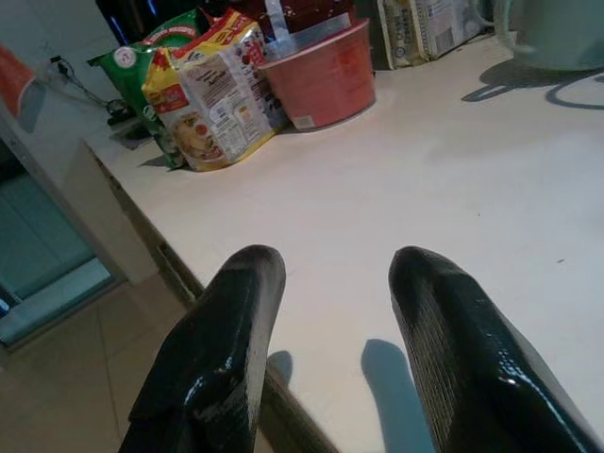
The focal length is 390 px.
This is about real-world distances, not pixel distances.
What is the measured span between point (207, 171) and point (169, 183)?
58 mm

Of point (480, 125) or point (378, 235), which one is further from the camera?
point (480, 125)

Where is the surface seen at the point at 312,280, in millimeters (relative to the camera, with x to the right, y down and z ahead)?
(4, 29, 209)

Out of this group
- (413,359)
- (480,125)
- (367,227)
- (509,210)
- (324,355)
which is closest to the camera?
(413,359)

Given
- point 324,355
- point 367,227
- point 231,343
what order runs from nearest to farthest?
point 231,343 → point 324,355 → point 367,227

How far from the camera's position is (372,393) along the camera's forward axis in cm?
13.9

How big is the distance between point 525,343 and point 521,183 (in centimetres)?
17.6

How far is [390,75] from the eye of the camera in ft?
1.776

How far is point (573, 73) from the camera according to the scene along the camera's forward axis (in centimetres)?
31.3

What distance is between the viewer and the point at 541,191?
0.200 metres

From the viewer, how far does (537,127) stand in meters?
0.259

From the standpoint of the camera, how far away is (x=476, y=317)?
0.218ft

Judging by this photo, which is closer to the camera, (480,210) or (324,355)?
(324,355)

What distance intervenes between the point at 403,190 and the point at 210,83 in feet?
0.894

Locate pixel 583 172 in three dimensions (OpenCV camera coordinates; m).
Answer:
(0.146, -0.029, 0.201)

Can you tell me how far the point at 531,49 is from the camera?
31.1cm

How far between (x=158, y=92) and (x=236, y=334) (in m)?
0.427

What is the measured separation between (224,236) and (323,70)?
0.216 m

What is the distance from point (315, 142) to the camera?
0.411 meters

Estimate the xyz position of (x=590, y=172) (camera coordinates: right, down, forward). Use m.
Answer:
(0.148, -0.028, 0.199)

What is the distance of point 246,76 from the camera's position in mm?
453

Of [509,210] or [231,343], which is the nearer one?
[231,343]

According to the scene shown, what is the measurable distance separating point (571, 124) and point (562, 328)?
0.568 ft
